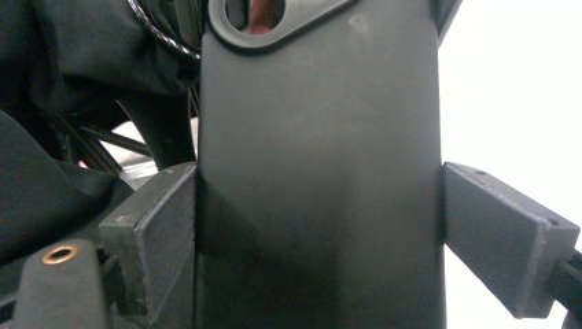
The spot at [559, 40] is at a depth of 348 millimeters.
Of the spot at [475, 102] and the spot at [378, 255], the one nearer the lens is the spot at [378, 255].
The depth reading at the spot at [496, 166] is 244 millimeters.
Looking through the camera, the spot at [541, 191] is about 219 millimeters away.
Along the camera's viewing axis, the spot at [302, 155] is 84 millimeters out.
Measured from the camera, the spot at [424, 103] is 84 millimeters away.
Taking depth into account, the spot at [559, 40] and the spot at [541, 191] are 247 millimeters apart.
